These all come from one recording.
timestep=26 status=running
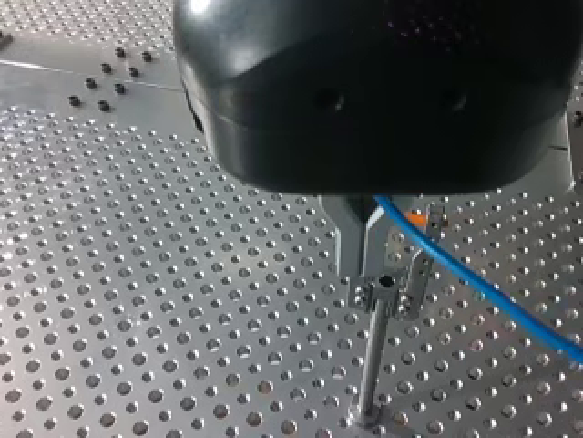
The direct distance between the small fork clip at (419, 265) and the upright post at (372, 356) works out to 73mm.
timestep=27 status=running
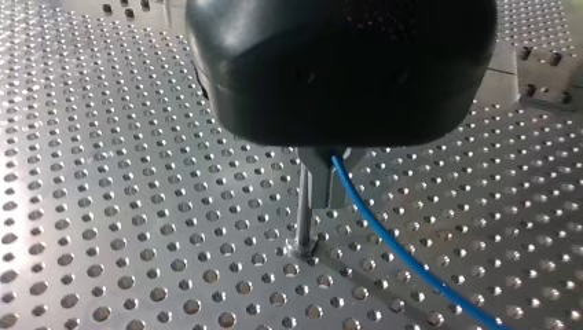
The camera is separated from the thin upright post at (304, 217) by 229mm.
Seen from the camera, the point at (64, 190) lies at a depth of 275mm.
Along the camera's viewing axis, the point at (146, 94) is 362mm out.
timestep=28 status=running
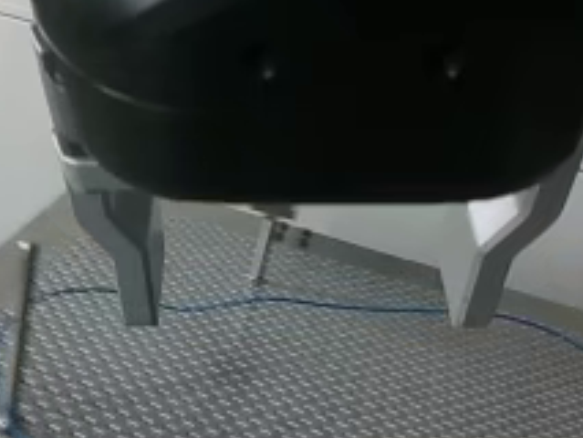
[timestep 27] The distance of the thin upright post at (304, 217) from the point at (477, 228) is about 117mm.
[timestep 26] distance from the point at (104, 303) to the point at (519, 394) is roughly 268mm
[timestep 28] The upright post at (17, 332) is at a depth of 562mm.
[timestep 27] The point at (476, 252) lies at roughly 253mm from the camera.
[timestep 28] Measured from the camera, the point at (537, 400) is 802mm away.
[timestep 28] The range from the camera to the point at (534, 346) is 895mm.
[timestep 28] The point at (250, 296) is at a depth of 848mm.
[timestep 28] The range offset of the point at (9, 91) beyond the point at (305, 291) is 631mm.
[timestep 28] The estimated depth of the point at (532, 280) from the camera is 1480mm.
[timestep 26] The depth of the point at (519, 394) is 318mm.
